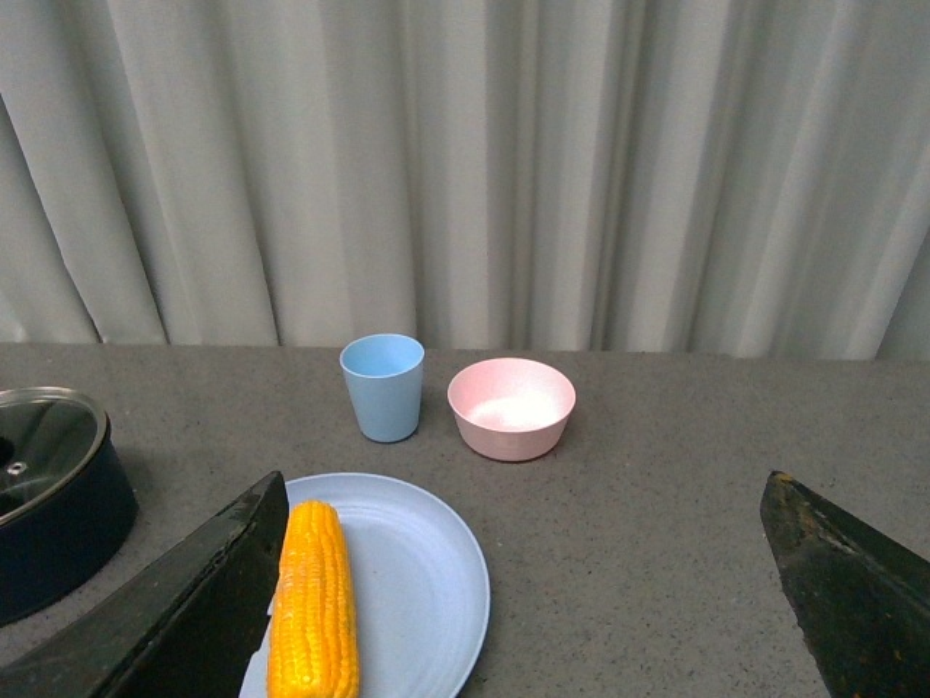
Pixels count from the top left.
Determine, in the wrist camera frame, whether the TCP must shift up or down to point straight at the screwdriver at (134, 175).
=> This photo doesn't show any screwdriver.
